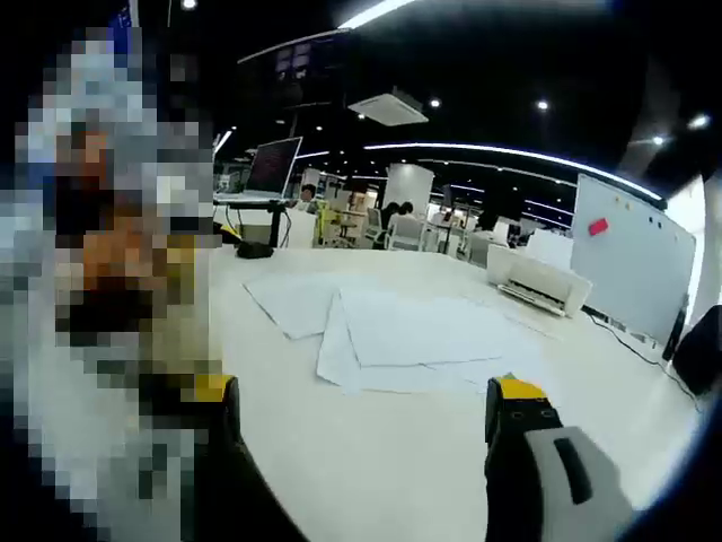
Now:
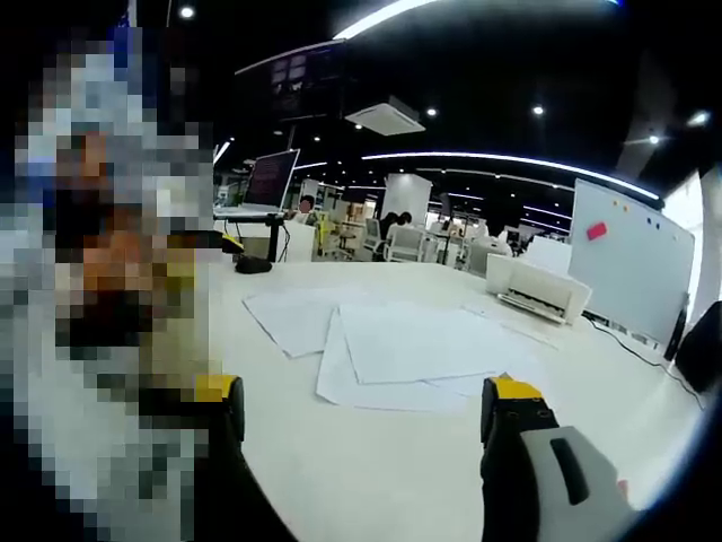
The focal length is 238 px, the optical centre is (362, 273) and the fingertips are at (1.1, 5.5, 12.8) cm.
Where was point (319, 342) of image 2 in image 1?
[320, 325]
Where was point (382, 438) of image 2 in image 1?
[383, 421]
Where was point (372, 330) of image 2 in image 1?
[373, 314]
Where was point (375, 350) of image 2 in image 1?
[375, 334]
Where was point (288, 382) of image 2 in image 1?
[288, 363]
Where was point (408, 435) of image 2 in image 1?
[409, 418]
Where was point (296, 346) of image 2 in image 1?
[297, 328]
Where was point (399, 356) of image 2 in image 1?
[400, 341]
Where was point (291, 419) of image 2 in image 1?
[291, 400]
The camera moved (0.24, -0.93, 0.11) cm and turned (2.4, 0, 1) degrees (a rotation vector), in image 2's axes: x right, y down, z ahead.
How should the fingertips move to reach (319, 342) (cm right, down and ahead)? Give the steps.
In image 1: (320, 325)
Lens distortion: small
Without the rotation = (320, 325) rotated by (-2.4, 0, -1) degrees = (321, 336)
Parallax in y = 336 - 342 = -6 px, too small to triangulate
Depth ≈ 32.0 cm
Right of the camera ≈ -6.0 cm
Down from the camera ≈ 9.7 cm
Offset = (right, down, depth) - fingertips = (-6.0, 9.7, 32.0) - (1.1, 5.5, 12.8) = (-7.1, 4.2, 19.2) cm
Between the fingers? no
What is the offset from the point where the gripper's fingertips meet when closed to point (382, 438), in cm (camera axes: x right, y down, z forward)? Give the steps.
In image 1: (383, 421)
Lens distortion: too large to triangulate
Depth ≈ 17.4 cm
Right of the camera ≈ 1.8 cm
Down from the camera ≈ 14.7 cm
Offset = (right, down, depth) - fingertips = (1.8, 14.7, 17.4) - (1.1, 5.5, 12.8) = (0.7, 9.2, 4.6) cm
Between the fingers? no
